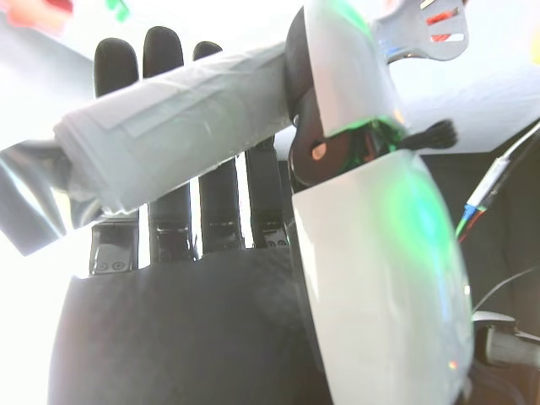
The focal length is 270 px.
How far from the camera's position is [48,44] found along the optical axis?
315 mm

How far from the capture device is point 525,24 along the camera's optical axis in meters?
0.23

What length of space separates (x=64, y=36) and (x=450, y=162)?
800mm

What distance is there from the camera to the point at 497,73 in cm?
31.2

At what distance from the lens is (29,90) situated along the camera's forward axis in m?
0.31

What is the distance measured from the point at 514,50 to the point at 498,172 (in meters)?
0.20

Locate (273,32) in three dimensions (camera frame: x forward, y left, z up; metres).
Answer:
(0.273, -0.002, 0.192)

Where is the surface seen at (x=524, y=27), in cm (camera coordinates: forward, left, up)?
(23.5, -24.0, 18.0)

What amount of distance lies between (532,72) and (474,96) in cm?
7.4

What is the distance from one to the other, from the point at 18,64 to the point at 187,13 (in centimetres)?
22.3

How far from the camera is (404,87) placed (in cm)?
36.8

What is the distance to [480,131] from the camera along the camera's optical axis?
1.657 ft

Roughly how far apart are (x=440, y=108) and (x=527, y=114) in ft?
0.47

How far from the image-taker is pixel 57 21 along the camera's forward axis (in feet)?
0.80

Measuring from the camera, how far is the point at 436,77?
1.097 feet

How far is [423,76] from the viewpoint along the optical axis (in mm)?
336

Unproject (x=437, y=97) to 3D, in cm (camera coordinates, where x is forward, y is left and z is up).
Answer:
(38.8, -24.6, 17.8)
